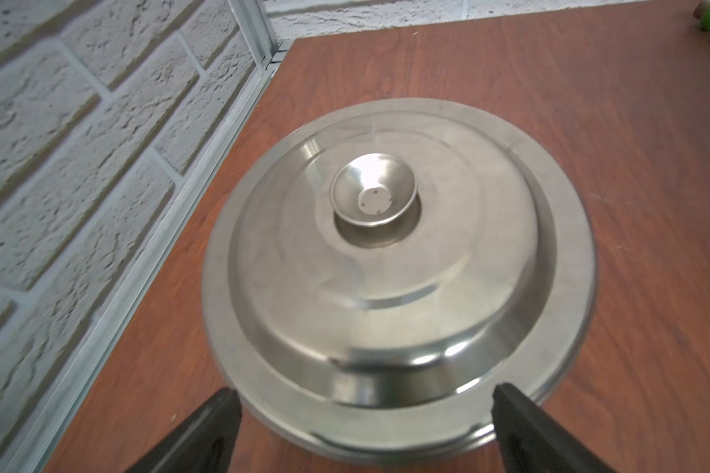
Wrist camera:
Within 2 in, is the end effector aimed at the lid at pixel column 404, row 262? Return JSON.
=> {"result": true}
how far ahead of the gripper tips is the lid at pixel column 404, row 262 along its axis
Answer in inches. Return JSON.
=> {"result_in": 2.4}
